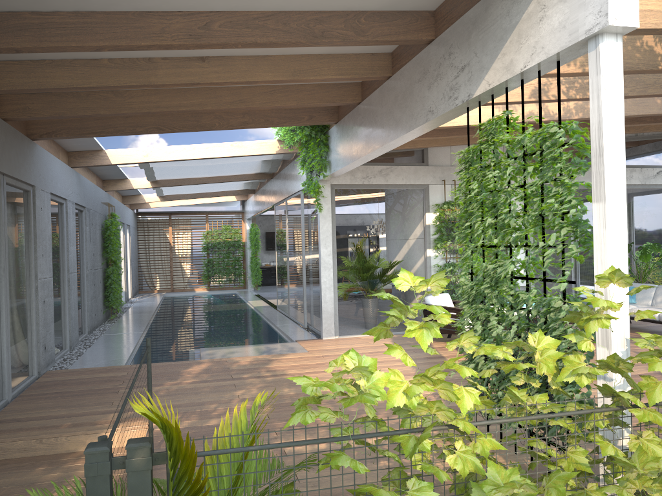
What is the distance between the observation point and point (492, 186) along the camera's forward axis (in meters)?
4.21

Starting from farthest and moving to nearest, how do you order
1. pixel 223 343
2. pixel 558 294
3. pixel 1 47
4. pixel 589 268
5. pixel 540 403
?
pixel 589 268 > pixel 223 343 > pixel 1 47 > pixel 558 294 > pixel 540 403

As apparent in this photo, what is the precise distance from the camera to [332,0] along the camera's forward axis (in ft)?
15.4

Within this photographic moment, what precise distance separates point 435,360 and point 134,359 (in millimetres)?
4600

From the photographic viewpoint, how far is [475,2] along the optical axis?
4.42 metres

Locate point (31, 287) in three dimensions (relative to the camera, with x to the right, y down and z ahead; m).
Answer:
(-3.84, 0.50, 7.34)

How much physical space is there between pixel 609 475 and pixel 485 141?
2.51 metres

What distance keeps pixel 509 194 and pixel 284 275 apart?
9.89 meters

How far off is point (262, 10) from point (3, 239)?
3.80 metres

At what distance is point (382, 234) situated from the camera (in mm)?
10098

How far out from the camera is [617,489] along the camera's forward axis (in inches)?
82.6

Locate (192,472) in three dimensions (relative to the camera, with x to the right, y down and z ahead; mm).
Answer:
(-464, 755, 1927)

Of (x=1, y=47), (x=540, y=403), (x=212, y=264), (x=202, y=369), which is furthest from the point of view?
(x=212, y=264)

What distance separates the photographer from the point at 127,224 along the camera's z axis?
1862cm

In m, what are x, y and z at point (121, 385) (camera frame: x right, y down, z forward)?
(-2.48, 1.63, 6.81)

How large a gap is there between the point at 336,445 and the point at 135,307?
42.7 ft

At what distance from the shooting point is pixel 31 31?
434 cm

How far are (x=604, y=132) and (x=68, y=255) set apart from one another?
8569 millimetres

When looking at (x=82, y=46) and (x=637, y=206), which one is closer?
(x=82, y=46)

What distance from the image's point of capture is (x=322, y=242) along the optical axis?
9780 mm

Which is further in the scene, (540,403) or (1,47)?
(1,47)

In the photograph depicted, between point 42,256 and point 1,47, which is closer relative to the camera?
point 1,47

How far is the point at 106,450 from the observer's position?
77.1 inches
